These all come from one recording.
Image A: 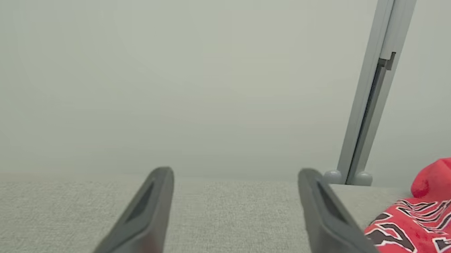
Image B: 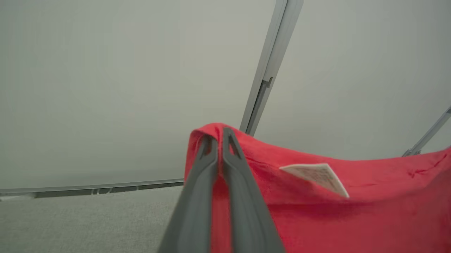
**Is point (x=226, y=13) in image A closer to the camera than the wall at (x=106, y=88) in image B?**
no

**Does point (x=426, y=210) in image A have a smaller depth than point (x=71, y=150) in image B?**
yes

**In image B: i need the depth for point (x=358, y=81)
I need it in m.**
0.542

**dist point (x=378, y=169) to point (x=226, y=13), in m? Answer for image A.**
0.463

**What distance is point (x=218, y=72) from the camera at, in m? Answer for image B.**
0.436

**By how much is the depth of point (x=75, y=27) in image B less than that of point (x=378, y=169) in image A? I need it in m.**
0.386

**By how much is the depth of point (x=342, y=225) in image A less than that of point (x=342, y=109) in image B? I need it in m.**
0.518

